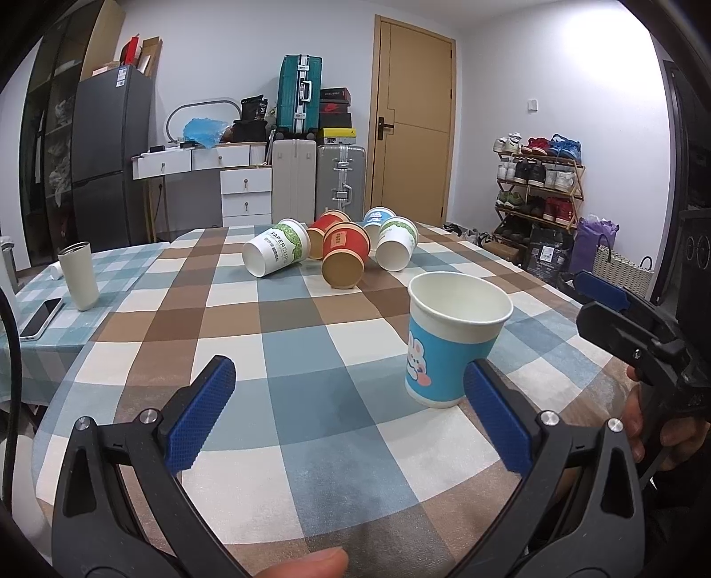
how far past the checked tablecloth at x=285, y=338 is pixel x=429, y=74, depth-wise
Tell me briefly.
Pixel x=429, y=74 is 1.861 meters farther back.

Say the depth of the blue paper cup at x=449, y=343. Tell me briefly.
0.150 meters.

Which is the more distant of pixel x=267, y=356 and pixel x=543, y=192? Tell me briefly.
The more distant is pixel x=543, y=192.

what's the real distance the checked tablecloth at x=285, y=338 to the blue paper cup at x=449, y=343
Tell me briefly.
0.159 meters

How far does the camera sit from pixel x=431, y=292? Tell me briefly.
Pixel x=431, y=292 sits about 0.195 meters away.

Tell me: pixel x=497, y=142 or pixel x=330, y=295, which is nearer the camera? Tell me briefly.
Looks like pixel x=330, y=295.

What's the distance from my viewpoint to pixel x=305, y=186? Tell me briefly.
Maybe 1.767 meters.

